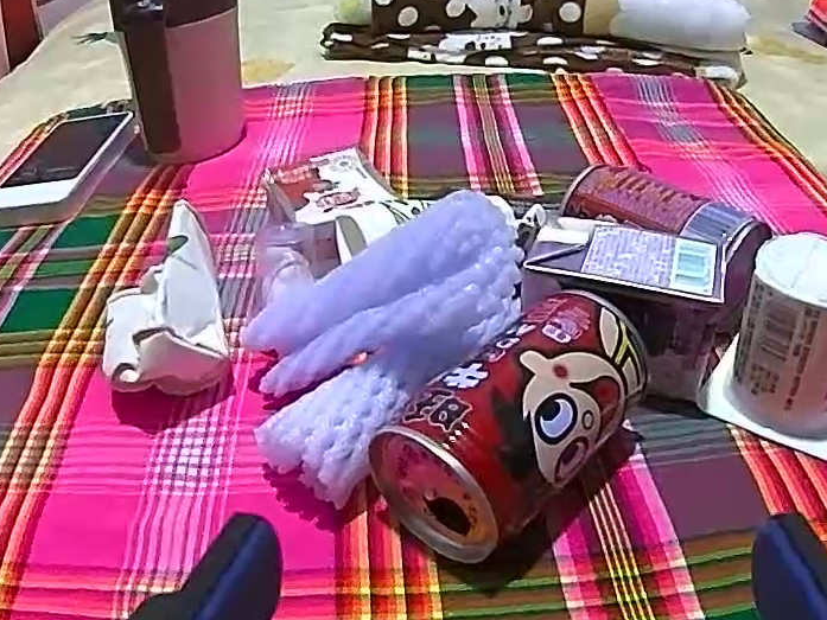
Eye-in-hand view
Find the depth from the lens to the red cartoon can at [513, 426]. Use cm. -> Somewhere near 19.7 cm.
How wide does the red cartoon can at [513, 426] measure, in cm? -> Roughly 4.5 cm.
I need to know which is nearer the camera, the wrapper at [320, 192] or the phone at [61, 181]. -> That's the wrapper.
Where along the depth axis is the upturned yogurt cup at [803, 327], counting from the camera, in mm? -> Looks like 231 mm.
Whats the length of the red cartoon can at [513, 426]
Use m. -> It comes to about 0.096 m.
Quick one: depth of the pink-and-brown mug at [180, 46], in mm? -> It's 379 mm away.
